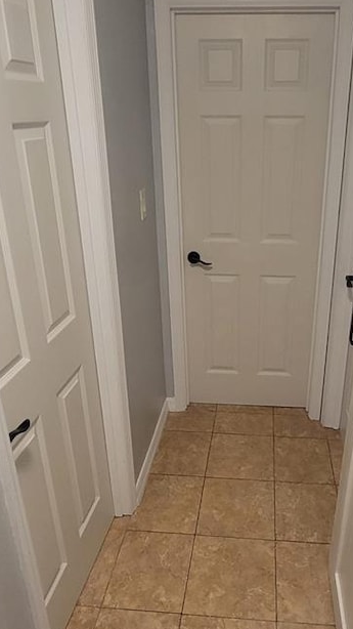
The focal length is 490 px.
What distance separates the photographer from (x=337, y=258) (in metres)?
2.23

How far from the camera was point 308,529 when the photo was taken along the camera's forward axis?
1956 mm

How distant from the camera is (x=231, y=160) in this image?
2219 millimetres

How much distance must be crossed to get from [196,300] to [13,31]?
60.4 inches

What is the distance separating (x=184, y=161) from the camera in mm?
2263

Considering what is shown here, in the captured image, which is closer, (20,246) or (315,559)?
(20,246)

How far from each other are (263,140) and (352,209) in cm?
50

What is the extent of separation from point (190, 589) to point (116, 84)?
1784 mm

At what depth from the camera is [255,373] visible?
2.67 meters

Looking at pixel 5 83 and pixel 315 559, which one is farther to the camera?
pixel 315 559

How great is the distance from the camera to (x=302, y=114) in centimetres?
208

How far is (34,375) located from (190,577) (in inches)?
39.2

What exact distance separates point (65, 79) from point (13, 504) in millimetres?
1148

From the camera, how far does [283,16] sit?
1960mm

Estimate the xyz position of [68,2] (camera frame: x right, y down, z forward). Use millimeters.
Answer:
(-294, -865, 1394)

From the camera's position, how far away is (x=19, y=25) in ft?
4.11

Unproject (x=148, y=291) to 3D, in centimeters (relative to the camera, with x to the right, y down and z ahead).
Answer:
(-12, -11, 226)

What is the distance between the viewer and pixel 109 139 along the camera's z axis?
5.45 ft

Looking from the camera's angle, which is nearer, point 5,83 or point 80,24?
point 5,83

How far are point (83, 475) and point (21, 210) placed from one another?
37.5 inches

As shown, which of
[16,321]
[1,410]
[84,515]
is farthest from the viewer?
[84,515]

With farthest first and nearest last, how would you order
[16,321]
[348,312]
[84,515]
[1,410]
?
[348,312]
[84,515]
[16,321]
[1,410]

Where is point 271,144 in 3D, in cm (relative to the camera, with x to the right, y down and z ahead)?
(43, -76, 216)
